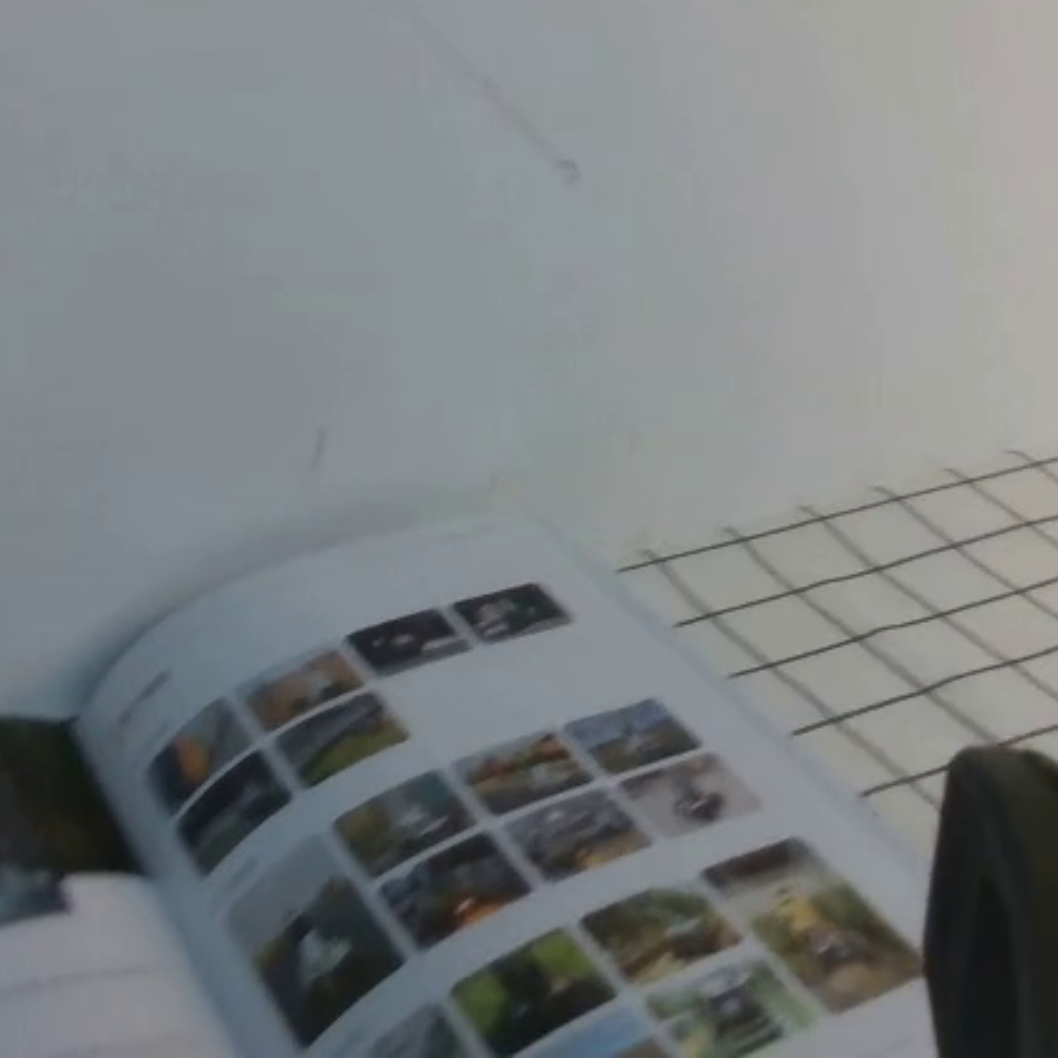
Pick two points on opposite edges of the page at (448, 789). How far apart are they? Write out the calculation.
Real size: about 26.0 cm
Edge pixels: (109, 789), (835, 789)
Size in the image = 835 - 109 = 726 px
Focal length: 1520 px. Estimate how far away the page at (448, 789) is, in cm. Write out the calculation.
Distance from the camera = focal length * real size / size in the image = 1520 * 26.0 / 726 = 54.4 cm
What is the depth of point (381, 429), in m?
0.621
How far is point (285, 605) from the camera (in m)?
0.594
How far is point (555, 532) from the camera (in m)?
0.646
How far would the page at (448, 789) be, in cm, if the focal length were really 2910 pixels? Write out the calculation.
Distance from the camera = focal length * real size / size in the image = 2910 * 26.0 / 726 = 104.2 cm
